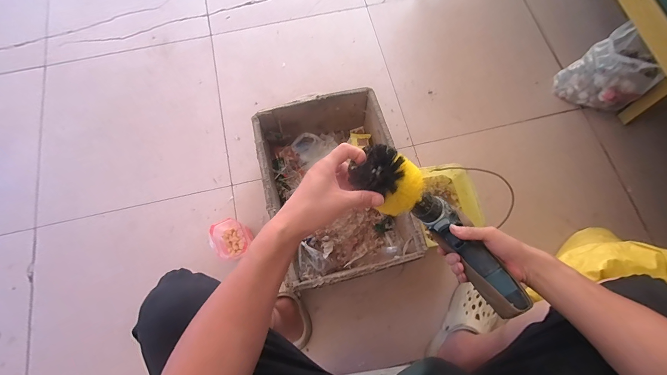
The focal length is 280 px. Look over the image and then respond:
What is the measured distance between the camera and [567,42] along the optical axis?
0.995 m

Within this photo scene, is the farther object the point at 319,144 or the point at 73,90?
the point at 73,90

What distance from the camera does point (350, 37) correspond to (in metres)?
1.029

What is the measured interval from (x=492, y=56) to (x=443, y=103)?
0.279 metres

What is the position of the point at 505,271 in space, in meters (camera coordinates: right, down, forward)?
(0.259, 0.127, 0.429)

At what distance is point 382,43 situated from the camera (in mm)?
1021

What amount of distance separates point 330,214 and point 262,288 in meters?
0.113

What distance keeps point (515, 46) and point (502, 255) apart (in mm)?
927

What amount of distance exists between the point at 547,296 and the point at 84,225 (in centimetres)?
112.0

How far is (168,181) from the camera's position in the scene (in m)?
0.891

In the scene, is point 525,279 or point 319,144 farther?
point 319,144

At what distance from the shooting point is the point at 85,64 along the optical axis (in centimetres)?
98.6

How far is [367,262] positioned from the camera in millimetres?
778

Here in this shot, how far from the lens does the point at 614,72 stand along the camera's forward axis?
2.537 ft

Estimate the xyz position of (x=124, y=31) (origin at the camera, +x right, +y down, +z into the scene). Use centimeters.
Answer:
(-76.2, -57.0, 103.7)

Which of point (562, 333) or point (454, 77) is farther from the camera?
point (454, 77)

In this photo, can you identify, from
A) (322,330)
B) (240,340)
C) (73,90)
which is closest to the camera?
(240,340)

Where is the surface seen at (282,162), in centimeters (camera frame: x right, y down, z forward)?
(-15.1, -7.4, 83.6)

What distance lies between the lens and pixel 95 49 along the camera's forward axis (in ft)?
3.304

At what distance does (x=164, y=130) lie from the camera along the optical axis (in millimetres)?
934

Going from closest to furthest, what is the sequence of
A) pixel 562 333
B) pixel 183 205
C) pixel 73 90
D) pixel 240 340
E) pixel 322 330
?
pixel 240 340 < pixel 562 333 < pixel 322 330 < pixel 183 205 < pixel 73 90

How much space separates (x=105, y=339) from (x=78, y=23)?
1.110 meters

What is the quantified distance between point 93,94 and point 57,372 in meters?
0.825
